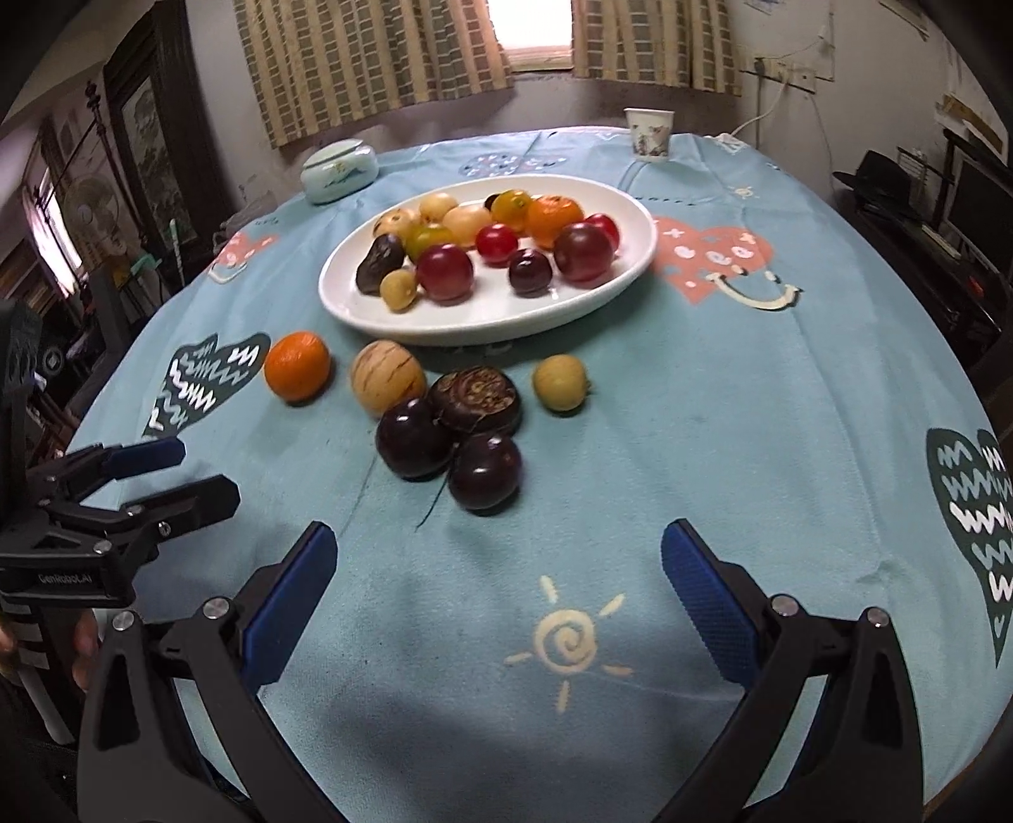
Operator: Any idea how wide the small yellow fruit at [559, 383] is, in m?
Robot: I'd estimate 0.026 m.
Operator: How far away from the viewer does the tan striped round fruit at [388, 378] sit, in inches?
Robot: Around 6.9 in.
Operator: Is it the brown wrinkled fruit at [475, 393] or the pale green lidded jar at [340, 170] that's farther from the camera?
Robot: The pale green lidded jar is more distant.
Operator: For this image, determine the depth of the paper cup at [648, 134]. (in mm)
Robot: Roughly 417 mm from the viewpoint.
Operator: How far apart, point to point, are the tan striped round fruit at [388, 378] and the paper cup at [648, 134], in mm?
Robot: Straight line: 519 mm.
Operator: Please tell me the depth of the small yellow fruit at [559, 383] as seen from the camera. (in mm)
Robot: Approximately 176 mm.
